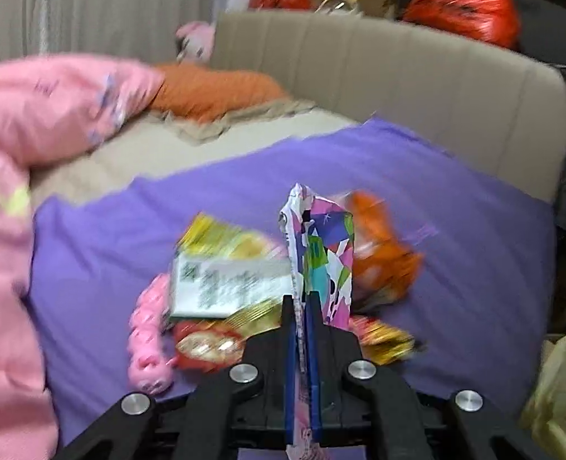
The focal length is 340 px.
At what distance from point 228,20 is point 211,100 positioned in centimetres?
73.0

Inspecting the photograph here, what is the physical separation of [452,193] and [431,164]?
5.86 inches

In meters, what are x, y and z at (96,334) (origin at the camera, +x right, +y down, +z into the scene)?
(-0.180, 0.101, 0.283)

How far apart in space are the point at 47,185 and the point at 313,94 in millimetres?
878

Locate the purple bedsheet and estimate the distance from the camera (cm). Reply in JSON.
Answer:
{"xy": [456, 269], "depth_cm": 41.5}

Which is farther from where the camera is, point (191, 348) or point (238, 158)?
point (238, 158)

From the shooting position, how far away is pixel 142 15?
165.2 cm

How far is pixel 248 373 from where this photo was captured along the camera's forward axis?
0.079m

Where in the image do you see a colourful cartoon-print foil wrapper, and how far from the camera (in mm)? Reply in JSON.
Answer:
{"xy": [320, 258], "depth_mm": 138}

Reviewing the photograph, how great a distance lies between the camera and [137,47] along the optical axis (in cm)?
174.8

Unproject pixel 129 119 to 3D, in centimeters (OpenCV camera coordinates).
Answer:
(-41.8, -29.5, 82.5)

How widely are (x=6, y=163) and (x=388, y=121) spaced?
0.938 m

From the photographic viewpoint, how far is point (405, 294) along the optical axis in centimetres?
36.6

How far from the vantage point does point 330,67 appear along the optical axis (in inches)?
40.08

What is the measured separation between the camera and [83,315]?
0.298m

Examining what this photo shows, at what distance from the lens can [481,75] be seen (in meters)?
0.709

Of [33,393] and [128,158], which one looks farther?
[128,158]

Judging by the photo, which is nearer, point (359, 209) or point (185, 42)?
point (359, 209)

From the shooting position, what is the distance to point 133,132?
75.4cm
